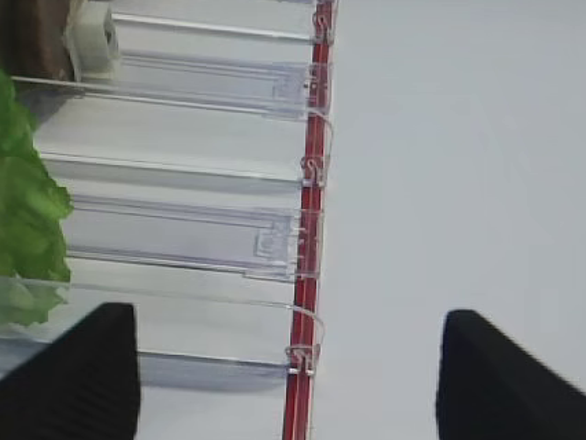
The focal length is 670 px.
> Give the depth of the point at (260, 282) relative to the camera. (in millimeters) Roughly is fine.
320
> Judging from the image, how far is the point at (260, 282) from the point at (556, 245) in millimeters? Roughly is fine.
152
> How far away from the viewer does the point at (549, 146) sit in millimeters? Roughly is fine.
382
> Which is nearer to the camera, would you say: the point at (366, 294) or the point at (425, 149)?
point at (366, 294)
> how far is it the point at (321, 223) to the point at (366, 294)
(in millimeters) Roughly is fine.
45
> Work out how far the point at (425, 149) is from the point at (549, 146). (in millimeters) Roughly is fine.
72
